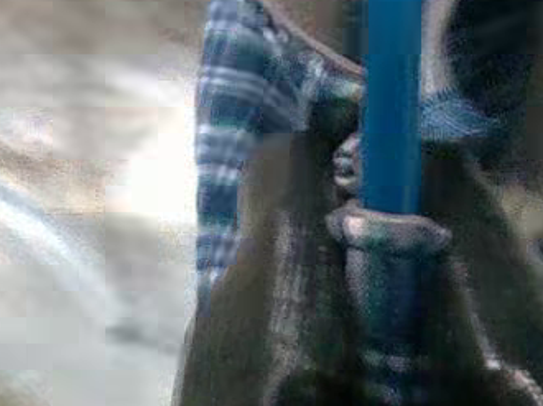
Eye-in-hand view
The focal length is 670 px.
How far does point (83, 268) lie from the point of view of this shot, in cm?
76.1 centimetres.
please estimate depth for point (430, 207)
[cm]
6.9 centimetres.
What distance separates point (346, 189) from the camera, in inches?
2.8 inches.
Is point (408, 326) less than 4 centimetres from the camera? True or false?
False.
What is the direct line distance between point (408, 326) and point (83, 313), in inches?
29.8 inches.
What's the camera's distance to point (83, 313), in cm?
78.0 centimetres.
